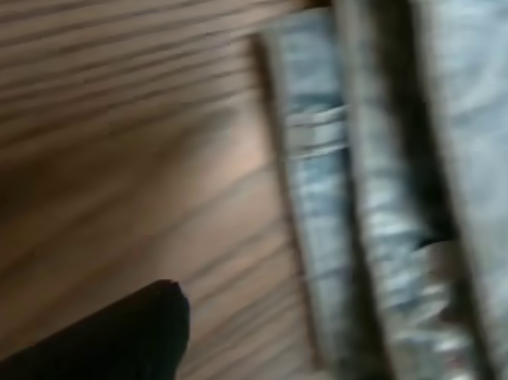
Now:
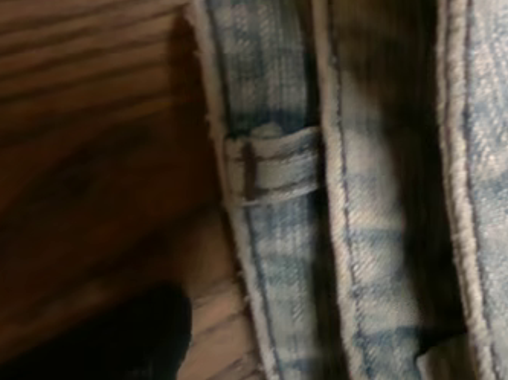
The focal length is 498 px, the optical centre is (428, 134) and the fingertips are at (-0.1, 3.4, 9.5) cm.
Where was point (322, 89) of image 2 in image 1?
[349, 80]
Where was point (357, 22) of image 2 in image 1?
[372, 40]
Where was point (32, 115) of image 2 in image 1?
[161, 105]
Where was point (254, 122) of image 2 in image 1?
[305, 104]
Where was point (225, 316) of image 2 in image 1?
[276, 248]
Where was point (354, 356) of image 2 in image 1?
[371, 248]
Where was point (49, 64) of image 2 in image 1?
[172, 72]
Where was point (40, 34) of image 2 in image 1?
[166, 54]
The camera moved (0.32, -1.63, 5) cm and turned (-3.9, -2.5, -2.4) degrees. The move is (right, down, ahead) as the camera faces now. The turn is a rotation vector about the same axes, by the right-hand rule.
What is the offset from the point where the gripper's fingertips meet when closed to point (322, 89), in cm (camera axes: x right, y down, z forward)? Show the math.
Same point in image 1: (349, 80)
Lens distortion: small
Corrected for the turn = (349, 80) rotated by (3.9, 2.5, 2.4) degrees = (374, 43)
Disparity in x = 374 - 322 = 52 px
Pixels from centre = 374 - 428 = -54 px
Depth = (focal length * move right - pixels from centre * move ahead) / disparity = (498 * 0.32 - (-54) * 5) / 52 = (159.36 - (-270)) / 52 = 429.36 / 52 = 8.3 cm
Right of the camera = (x - centre x) * depth / focal length = (322 - 428) * 8.3 / 498 = -1.8 cm
Down from the camera = (y - centre y) * depth / focal length = (89 - 134) * 8.3 / 498 = -0.8 cm
From the fingertips = (right, down, depth) - fingertips = (-1.8, -0.8, 8.3) - (-0.1, 3.4, 9.5) = (-1.7, -4.2, -1.2) cm
Would the fingertips close on that exact spot? no
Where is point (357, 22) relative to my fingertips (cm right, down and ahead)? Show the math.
Same point in image 1: (372, 40)
Lens distortion: small
Corrected for the turn = (372, 40) rotated by (3.9, 2.5, 2.4) degrees = (398, 3)
Disparity in x = 398 - 357 = 41 px
Pixels from centre = 398 - 428 = -30 px
Depth = (focal length * move right - pixels from centre * move ahead) / disparity = (498 * 0.32 - (-30) * 5) / 41 = (159.36 - (-150)) / 41 = 309.36 / 41 = 7.5 cm
Right of the camera = (x - centre x) * depth / focal length = (357 - 428) * 7.5 / 498 = -1.1 cm
Down from the camera = (y - centre y) * depth / focal length = (22 - 134) * 7.5 / 498 = -1.7 cm
From the fingertips = (right, down, depth) - fingertips = (-1.1, -1.7, 7.5) - (-0.1, 3.4, 9.5) = (-1.0, -5.1, -2.0) cm
Would the fingertips close on that exact spot? no
